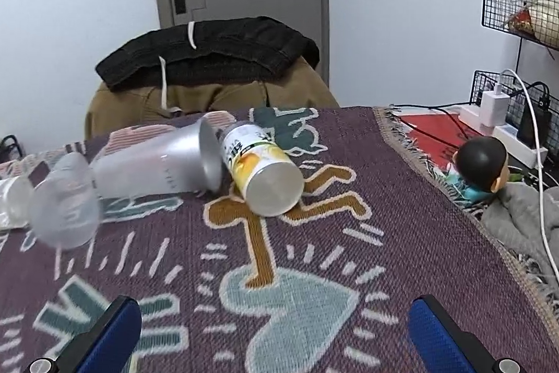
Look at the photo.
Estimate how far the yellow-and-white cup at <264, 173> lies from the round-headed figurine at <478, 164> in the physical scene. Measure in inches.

9.0 in

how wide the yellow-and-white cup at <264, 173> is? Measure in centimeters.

6.0 cm

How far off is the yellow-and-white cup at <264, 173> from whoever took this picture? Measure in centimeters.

30.6 cm

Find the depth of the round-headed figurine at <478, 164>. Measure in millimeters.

292 mm

